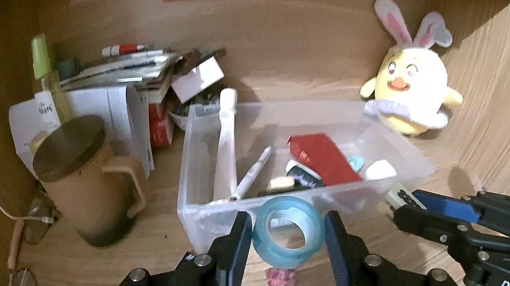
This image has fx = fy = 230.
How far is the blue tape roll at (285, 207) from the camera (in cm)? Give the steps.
True span ≈ 3.8 cm
Edge pixels: (262, 205), (310, 257)
Span in pixels = √((310 - 262)² + (257 - 205)²) = 71 px
Distance from the camera = focal length · true span / span in pixels = 230 · 3.8 / 71 = 12.3 cm
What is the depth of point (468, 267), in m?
0.08
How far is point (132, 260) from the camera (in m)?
0.17
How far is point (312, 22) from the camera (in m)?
0.35
